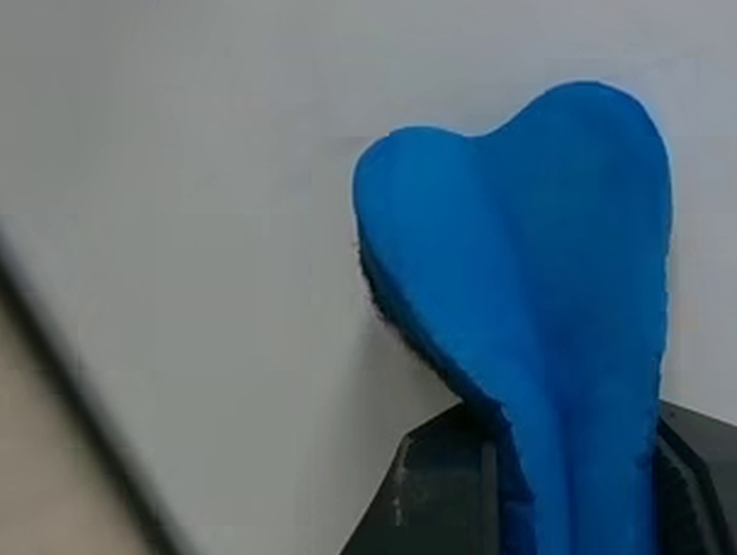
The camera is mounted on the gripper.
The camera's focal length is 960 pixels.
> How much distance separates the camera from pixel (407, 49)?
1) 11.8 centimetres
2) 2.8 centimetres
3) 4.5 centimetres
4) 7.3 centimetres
1
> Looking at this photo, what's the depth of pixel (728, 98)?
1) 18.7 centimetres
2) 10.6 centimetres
2
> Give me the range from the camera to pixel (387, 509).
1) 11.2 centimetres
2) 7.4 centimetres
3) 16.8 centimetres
2
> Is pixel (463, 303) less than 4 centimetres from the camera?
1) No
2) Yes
1
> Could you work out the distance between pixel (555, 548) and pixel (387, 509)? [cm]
1.6 centimetres
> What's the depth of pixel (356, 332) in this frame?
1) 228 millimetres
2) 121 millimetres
2
